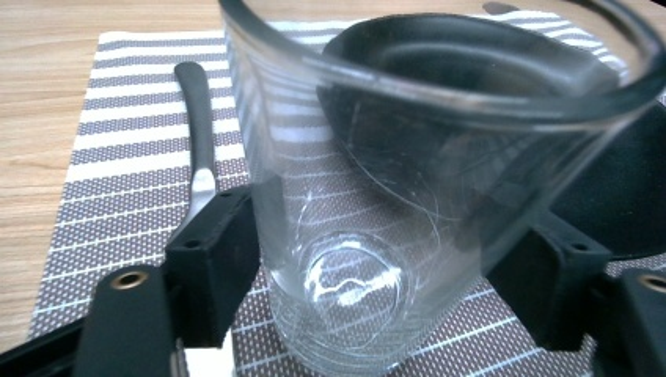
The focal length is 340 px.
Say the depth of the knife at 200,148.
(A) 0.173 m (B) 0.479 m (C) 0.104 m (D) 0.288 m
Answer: (A) 0.173 m
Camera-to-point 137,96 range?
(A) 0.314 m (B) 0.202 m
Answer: (B) 0.202 m
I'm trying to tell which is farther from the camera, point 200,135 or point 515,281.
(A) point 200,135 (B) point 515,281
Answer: (A) point 200,135
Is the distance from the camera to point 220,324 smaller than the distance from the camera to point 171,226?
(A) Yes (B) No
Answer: (A) Yes
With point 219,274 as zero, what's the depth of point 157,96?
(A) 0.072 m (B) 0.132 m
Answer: (B) 0.132 m
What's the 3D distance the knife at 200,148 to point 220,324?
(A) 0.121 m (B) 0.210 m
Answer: (A) 0.121 m
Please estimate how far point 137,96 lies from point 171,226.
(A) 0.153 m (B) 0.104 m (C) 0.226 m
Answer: (B) 0.104 m
